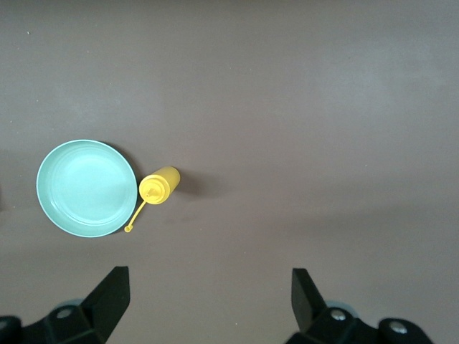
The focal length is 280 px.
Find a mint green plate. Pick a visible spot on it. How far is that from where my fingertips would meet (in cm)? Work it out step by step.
Where the fingertips would meet: at (213, 274), depth ≈ 16.4 cm
Mint green plate: at (87, 184), depth ≈ 56.5 cm
Forward = object depth - fingertip depth = 56.5 - 16.4 = 40.1 cm
Right of the fingertips ≈ -28.4 cm
Down from the fingertips ≈ -3.6 cm
Total distance = √(forward² + right² + down²) = √(40.1² + (-28.4)² + (-3.6)²) = 49.3 cm
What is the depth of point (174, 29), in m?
0.527
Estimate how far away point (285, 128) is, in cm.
56.0
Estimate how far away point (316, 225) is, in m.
0.591
